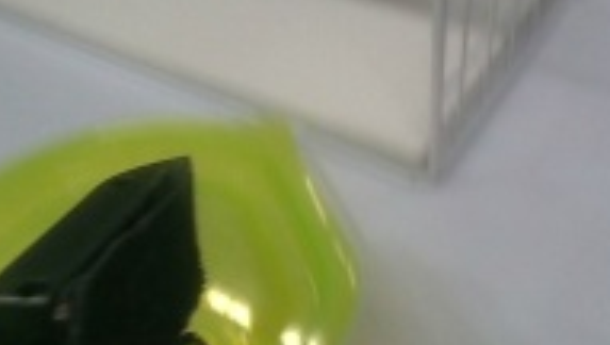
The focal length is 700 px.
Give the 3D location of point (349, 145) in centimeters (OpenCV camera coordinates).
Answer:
(1.7, -1.0, 26.0)

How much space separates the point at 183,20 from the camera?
1.037 ft

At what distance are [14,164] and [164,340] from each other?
122 mm

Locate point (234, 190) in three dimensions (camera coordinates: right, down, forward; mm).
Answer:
(-18, 5, 192)

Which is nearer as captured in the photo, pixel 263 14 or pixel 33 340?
pixel 33 340

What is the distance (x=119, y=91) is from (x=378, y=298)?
15.5 centimetres

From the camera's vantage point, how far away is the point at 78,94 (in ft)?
1.02

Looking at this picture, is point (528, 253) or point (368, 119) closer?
point (528, 253)

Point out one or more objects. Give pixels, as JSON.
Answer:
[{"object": "tub", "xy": [266, 266]}]

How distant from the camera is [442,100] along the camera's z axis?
0.26m

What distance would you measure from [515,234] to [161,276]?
17.4 cm

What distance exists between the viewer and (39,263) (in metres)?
0.07

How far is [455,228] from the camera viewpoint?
0.24 metres

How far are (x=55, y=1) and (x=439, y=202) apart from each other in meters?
0.21

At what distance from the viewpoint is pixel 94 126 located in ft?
0.97

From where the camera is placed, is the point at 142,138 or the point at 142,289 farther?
the point at 142,138

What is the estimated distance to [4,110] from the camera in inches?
12.18

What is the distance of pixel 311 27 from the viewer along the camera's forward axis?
30.3 cm
